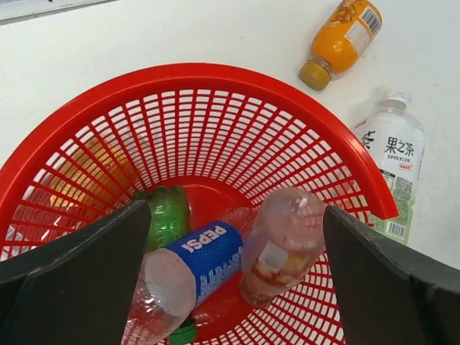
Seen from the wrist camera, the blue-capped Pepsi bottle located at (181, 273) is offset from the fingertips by 45 mm to the left.
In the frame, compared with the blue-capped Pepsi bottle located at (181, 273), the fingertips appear higher.
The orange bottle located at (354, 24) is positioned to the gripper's right.
